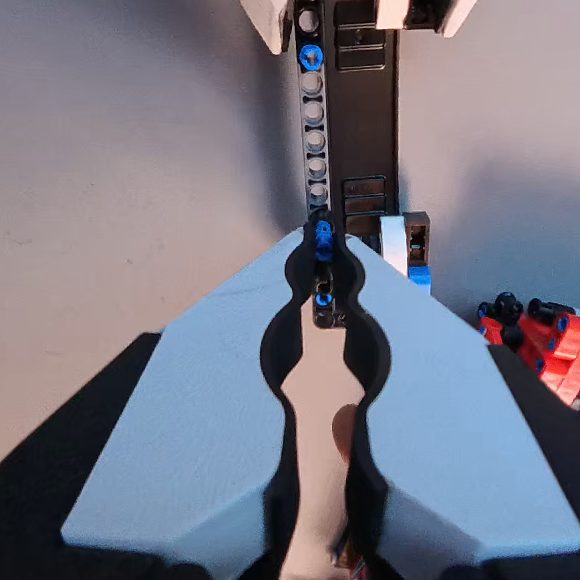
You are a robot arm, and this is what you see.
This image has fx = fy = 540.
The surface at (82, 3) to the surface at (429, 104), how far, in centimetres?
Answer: 10.9 centimetres
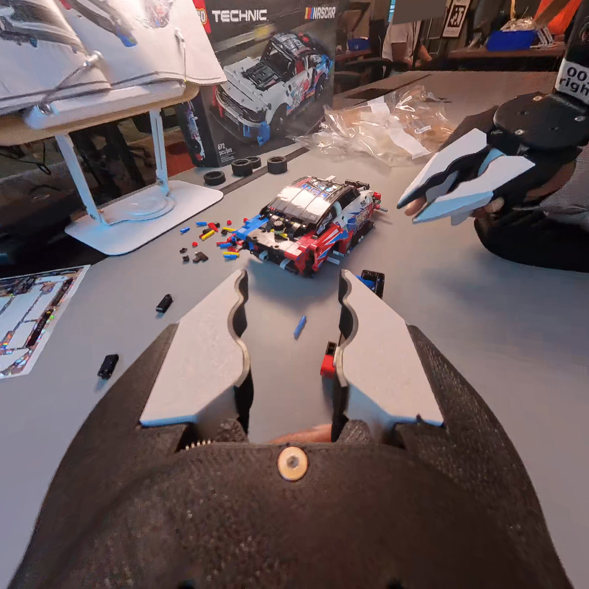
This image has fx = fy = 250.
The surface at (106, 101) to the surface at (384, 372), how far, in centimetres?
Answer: 40.0 centimetres
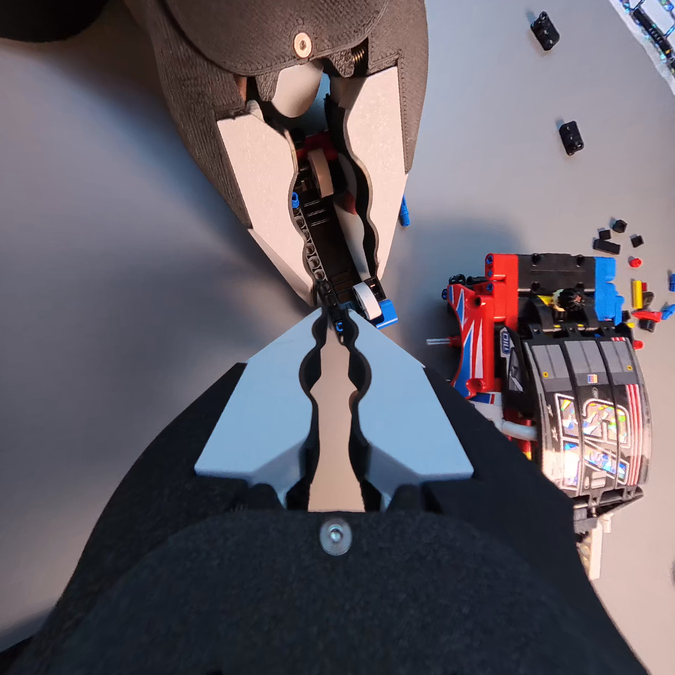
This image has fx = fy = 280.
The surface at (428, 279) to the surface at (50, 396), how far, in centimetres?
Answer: 24.2 centimetres
